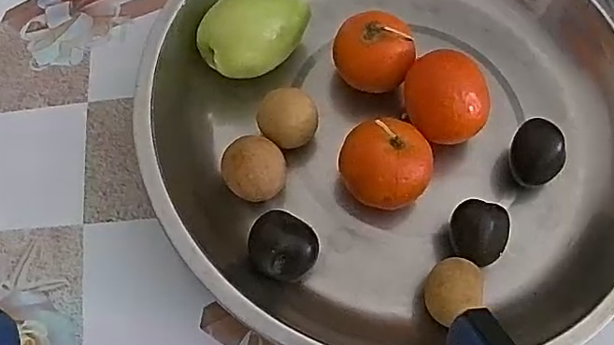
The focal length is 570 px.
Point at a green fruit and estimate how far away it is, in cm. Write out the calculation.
Location: (249, 31)
Endpoints: (216, 2), (287, 56)
Size in the image = √((287 - 216)² + (56 - 2)²) = 89 px
Physical size ≈ 4.0 cm
Depth = focal length × physical size / size in the image = 570 × 4.0 / 89 = 25.6 cm
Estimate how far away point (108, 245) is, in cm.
23.8
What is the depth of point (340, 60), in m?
0.246
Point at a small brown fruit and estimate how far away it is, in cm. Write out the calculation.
Location: (249, 162)
Endpoints: (253, 136), (253, 201)
Size in the image = 201 - 136 = 65 px
Physical size ≈ 2.6 cm
Depth = focal length × physical size / size in the image = 570 × 2.6 / 65 = 22.8 cm
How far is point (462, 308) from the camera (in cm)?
19.4
